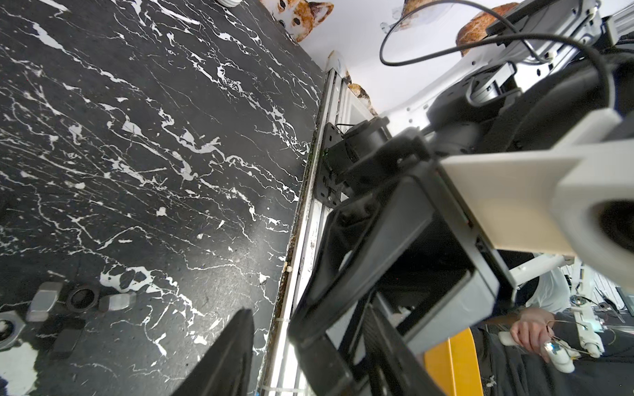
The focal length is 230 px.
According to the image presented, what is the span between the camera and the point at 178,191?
27.8 cm

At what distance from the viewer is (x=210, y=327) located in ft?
0.878

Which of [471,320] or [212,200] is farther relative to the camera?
[212,200]

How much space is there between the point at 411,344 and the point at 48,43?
1.304 ft

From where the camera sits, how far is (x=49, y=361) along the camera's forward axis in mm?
183

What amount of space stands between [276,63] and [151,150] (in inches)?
12.04

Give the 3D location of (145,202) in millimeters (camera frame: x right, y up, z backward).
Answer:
(-190, -4, -252)

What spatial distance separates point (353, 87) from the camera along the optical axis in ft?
2.109

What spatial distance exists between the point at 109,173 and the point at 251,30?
361 millimetres

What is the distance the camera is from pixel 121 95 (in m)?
0.260

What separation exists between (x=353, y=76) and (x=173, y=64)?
47.1 cm

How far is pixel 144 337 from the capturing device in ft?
0.740

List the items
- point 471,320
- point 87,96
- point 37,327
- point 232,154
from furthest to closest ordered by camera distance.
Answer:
point 232,154 > point 87,96 > point 37,327 > point 471,320

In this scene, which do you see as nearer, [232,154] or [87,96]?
[87,96]

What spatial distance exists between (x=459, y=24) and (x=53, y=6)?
69.6cm

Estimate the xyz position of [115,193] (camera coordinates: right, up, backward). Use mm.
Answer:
(-210, 5, -235)

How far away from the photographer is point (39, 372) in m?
0.178

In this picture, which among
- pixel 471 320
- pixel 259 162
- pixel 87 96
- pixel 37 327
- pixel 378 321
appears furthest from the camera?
pixel 259 162

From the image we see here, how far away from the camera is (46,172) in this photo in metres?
0.204

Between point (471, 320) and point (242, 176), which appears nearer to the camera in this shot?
point (471, 320)

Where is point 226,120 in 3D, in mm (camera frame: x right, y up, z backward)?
(-140, 112, -351)

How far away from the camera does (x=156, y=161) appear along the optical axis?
0.882ft

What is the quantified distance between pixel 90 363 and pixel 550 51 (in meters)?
0.533
